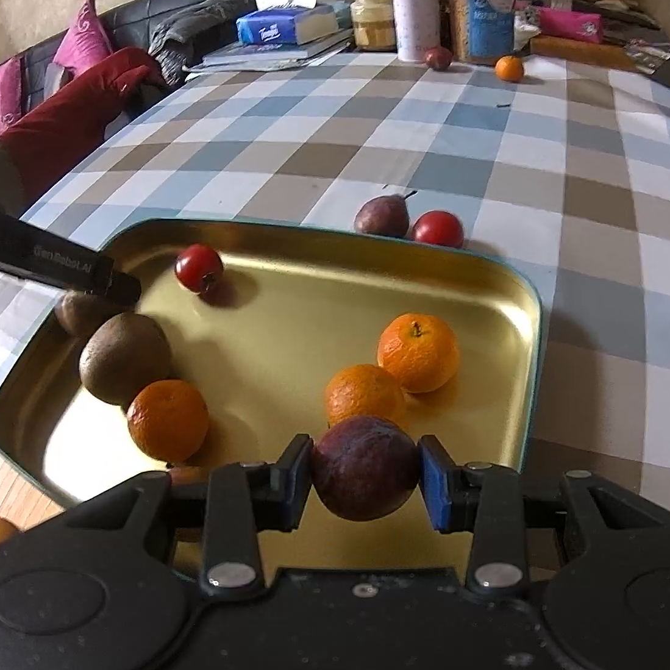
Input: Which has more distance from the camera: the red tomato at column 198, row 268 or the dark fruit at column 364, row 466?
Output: the red tomato
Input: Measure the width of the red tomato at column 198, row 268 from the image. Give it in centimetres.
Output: 3.2 cm
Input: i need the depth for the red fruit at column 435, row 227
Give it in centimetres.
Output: 28.3 cm
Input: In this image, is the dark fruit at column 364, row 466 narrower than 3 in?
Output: yes
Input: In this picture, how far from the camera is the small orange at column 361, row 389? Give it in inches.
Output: 7.7 in
